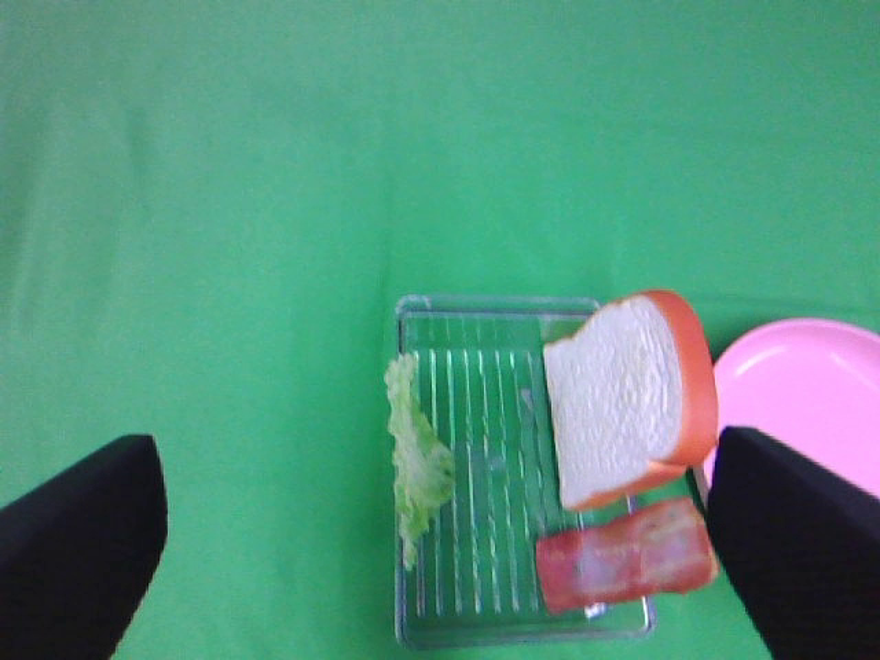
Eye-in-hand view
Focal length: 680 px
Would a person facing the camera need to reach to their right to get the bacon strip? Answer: no
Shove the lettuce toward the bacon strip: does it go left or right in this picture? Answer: right
